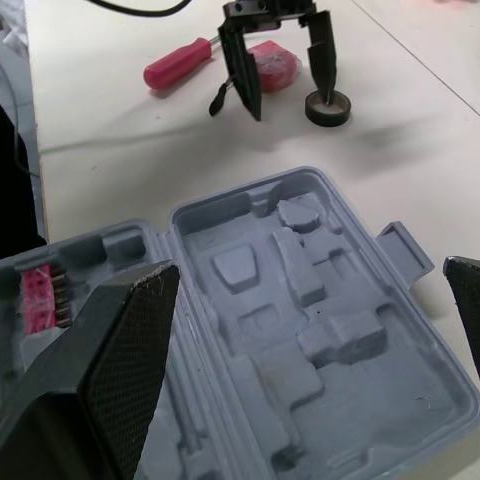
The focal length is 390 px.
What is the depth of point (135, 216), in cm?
29.1
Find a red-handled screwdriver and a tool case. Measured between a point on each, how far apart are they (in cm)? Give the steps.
Red-handled screwdriver: pixel (181, 62), depth ~ 38.6 cm
Tool case: pixel (310, 370), depth ~ 22.1 cm
Difference in the image plane ~ 27.7 cm
Depth difference = 38.6 - 22.1 = 16.5 cm
Straight-line distance = sqrt(difference in the image plane**2 + depth difference**2) = sqrt(27.7**2 + 16.5**2) = 32.2 cm
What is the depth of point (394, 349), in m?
0.23
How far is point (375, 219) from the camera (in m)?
0.29
